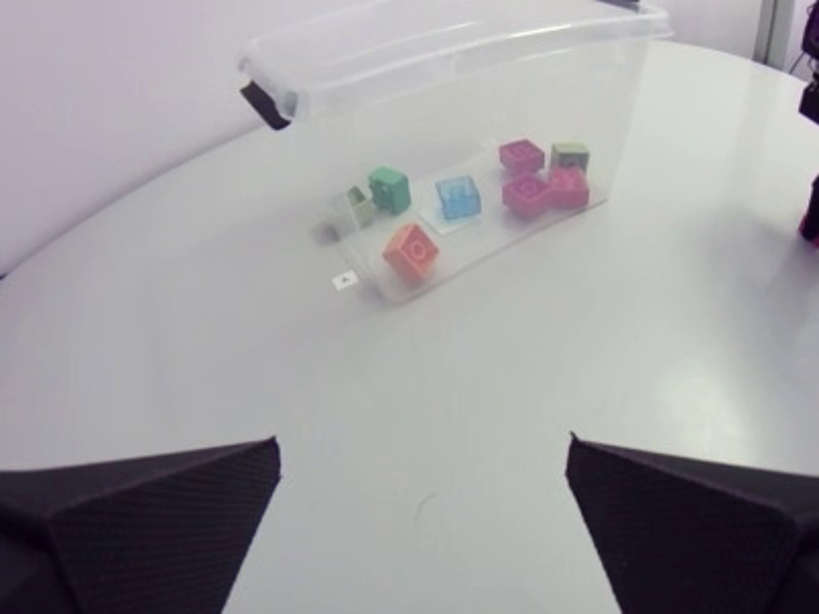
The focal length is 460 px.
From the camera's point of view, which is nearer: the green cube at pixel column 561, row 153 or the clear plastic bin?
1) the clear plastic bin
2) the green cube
1
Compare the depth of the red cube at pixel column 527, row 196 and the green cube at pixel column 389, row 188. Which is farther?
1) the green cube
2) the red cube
2
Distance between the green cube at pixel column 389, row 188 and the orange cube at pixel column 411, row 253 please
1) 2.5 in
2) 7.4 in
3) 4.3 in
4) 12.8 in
1
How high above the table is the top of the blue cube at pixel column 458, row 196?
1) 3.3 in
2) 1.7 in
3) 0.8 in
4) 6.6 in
1
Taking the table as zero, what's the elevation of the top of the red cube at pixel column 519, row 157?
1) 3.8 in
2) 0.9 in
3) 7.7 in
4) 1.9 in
1
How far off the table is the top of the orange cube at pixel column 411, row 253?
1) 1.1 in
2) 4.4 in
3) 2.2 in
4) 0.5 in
3
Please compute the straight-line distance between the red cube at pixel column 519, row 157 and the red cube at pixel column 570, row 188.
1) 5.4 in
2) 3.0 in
2
